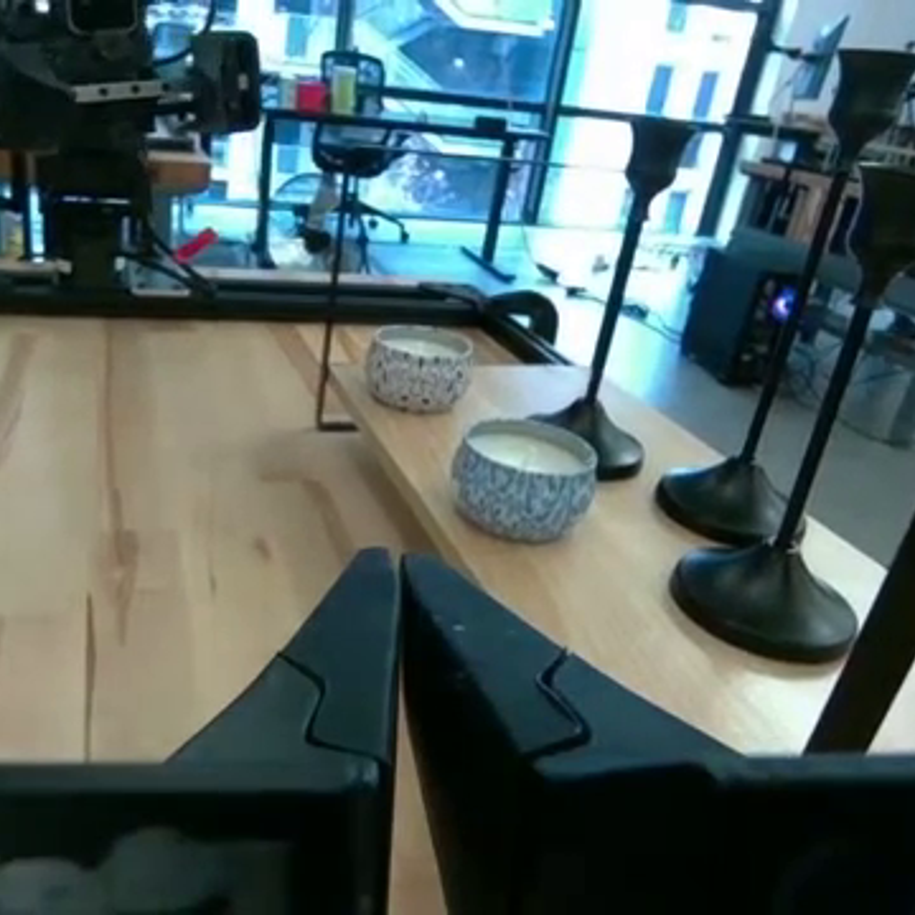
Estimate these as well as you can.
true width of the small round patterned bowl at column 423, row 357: 5.9 centimetres
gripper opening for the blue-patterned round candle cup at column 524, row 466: 6.0 centimetres
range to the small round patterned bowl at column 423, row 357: 46.1 centimetres
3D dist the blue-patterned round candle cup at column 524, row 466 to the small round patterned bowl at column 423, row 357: 11.7 centimetres
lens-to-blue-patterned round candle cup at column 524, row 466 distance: 36.7 centimetres
